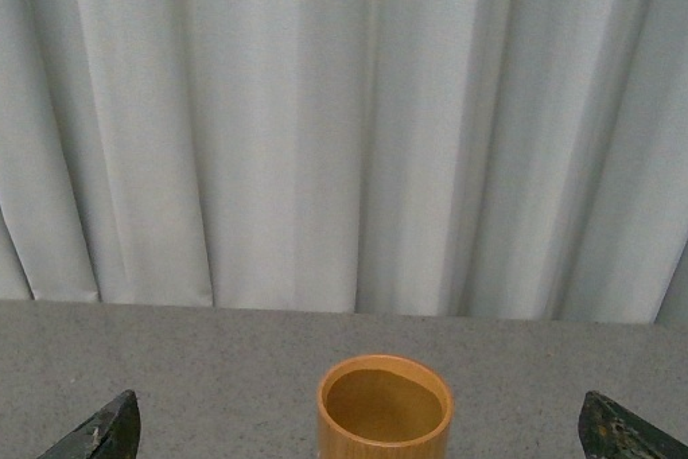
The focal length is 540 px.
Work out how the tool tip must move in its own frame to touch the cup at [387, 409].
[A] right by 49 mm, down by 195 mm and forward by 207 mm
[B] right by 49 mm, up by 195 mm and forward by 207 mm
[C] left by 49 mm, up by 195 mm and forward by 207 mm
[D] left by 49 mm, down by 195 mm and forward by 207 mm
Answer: [A] right by 49 mm, down by 195 mm and forward by 207 mm
